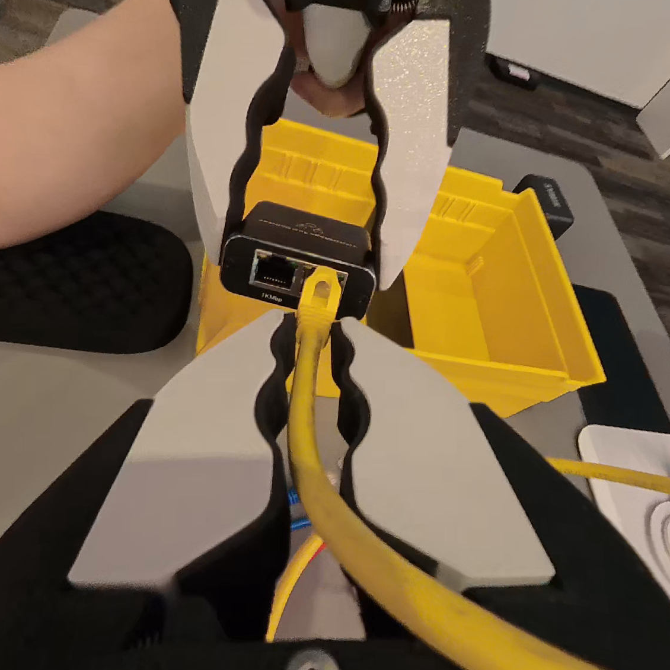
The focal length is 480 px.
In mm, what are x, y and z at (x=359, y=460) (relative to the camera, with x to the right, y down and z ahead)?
(4, 22, 82)

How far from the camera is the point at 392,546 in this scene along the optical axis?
6.7cm

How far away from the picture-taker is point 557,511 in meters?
0.07

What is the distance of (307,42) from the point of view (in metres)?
0.19

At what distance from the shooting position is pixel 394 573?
0.199ft

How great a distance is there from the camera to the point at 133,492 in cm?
7.4

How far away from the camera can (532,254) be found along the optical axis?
17.80 inches

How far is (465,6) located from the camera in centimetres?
16.5

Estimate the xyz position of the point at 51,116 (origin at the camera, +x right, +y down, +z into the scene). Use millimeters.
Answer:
(-167, -126, 277)

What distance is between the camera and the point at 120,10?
25.9 cm

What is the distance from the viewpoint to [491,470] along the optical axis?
0.264 ft

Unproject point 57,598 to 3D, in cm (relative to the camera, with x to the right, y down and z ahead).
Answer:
(-3.6, 3.4, 6.0)
